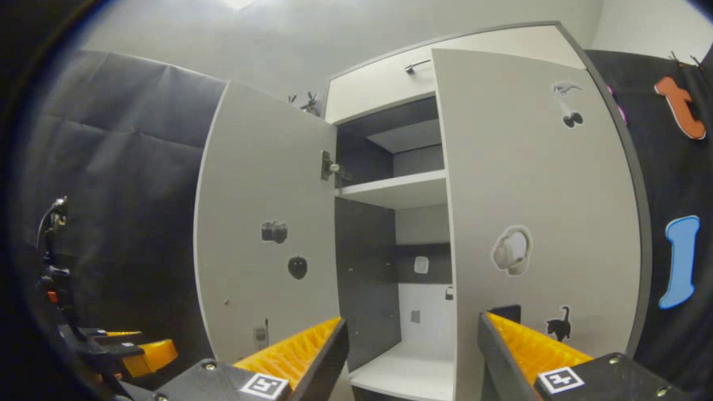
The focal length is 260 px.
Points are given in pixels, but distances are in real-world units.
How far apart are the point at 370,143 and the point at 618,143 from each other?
20.67 inches

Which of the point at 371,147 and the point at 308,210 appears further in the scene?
the point at 371,147

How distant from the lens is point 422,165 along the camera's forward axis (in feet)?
2.21

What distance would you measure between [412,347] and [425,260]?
0.28 metres

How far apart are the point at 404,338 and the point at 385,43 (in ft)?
5.96

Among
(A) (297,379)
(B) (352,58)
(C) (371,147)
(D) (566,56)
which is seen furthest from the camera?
(B) (352,58)

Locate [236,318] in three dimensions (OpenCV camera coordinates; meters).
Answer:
(-0.174, 0.176, 0.294)

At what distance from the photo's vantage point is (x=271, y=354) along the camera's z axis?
0.10 m

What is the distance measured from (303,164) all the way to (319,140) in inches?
2.72

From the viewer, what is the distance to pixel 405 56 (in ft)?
1.46

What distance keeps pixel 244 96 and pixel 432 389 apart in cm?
65.0

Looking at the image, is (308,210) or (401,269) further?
(401,269)

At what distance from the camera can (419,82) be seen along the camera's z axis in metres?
0.41

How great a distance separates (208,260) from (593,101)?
1.795 feet

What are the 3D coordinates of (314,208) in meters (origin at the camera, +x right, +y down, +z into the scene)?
(-0.074, 0.016, 0.453)

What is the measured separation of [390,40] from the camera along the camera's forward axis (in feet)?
4.63

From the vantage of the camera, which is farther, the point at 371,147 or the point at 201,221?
the point at 371,147

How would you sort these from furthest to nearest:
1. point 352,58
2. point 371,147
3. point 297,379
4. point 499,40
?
point 352,58, point 371,147, point 499,40, point 297,379

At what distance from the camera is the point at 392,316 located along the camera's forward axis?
0.62 metres

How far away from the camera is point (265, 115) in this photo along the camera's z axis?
0.38 meters

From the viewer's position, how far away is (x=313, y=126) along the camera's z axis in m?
0.47

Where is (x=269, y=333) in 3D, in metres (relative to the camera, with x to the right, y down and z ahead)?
(-0.141, 0.218, 0.326)

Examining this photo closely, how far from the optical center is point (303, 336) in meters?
0.12
